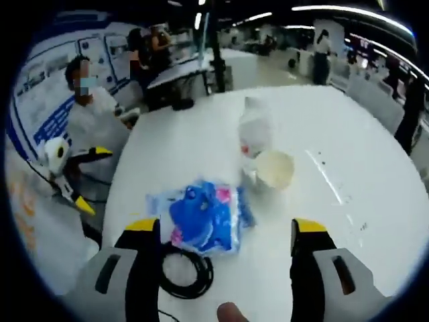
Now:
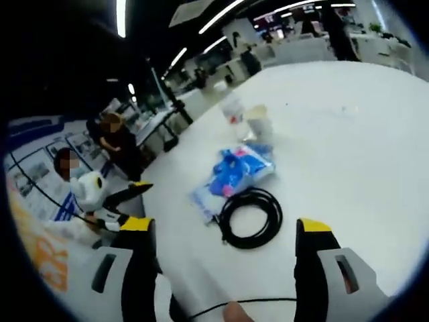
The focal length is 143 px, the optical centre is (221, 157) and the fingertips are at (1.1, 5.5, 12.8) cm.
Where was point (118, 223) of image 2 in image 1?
[71, 198]
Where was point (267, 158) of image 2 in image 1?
[240, 232]
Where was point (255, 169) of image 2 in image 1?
[216, 237]
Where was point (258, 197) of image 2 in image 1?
[200, 259]
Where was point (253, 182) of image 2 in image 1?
[201, 252]
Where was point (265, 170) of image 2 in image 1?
[222, 251]
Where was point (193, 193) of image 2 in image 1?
[154, 199]
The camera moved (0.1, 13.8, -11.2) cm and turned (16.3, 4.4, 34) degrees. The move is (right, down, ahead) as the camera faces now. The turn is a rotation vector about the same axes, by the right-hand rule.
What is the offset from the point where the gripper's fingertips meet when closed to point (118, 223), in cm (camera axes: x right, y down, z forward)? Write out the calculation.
Same point in image 1: (71, 198)
Lens distortion: too large to triangulate
Depth ≈ 18.7 cm
Right of the camera ≈ -18.9 cm
Down from the camera ≈ 12.0 cm
Offset = (right, down, depth) − fingertips = (-18.9, 12.0, 18.7) − (1.1, 5.5, 12.8) = (-20.0, 6.5, 5.9) cm
Between the fingers? no
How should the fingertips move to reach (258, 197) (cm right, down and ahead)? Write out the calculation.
Same point in image 1: (200, 259)
Lens distortion: too large to triangulate
Depth ≈ 24.1 cm
Right of the camera ≈ 6.5 cm
Down from the camera ≈ 7.2 cm
Offset = (right, down, depth) − fingertips = (6.5, 7.2, 24.1) − (1.1, 5.5, 12.8) = (5.4, 1.7, 11.3) cm
Between the fingers? no
